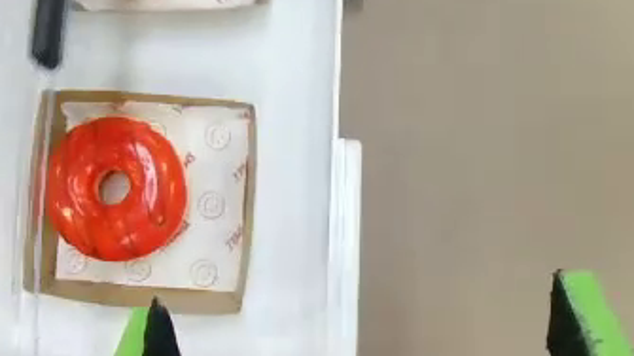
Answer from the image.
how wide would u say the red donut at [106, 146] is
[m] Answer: About 0.087 m
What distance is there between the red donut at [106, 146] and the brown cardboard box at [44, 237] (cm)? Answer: About 7.4 cm
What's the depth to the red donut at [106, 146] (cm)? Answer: About 40.6 cm
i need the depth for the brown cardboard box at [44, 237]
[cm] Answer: About 41.3 cm
